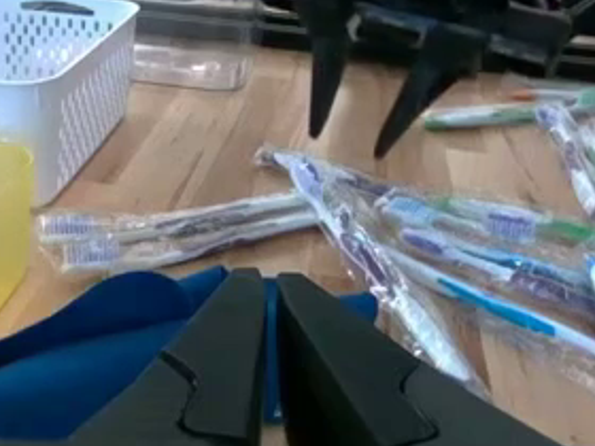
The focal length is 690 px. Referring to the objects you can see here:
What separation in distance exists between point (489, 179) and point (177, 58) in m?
0.31

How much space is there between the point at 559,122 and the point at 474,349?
0.34m

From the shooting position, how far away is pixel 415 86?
400 mm

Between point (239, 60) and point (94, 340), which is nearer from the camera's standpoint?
point (94, 340)

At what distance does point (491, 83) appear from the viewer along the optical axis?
2.387 ft

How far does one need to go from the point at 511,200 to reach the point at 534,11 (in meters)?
0.16

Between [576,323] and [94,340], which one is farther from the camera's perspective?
[576,323]

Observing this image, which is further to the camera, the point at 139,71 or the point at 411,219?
the point at 139,71

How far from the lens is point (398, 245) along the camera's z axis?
42.6 cm

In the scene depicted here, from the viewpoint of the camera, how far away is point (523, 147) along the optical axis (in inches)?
23.16

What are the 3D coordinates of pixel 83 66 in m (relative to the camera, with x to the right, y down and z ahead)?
(-0.138, -0.101, 0.427)

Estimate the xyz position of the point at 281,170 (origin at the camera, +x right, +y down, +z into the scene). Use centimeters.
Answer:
(-1.3, -3.8, 50.3)

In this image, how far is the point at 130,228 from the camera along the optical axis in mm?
405

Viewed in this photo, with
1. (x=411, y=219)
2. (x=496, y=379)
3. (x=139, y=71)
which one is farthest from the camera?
(x=139, y=71)

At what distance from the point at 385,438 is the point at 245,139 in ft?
1.62

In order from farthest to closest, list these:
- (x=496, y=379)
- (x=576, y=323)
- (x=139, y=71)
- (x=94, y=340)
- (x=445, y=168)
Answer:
(x=139, y=71) > (x=445, y=168) > (x=576, y=323) > (x=496, y=379) > (x=94, y=340)

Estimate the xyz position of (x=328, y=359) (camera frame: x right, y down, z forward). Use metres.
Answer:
(0.003, 0.015, 0.077)

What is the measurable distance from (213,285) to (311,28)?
0.17 meters

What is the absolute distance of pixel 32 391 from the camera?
234 mm

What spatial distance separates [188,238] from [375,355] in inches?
13.27

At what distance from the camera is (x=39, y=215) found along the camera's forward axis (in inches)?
15.86

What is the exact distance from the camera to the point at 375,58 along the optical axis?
759 millimetres

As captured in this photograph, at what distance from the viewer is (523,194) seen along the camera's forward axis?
1.679 feet
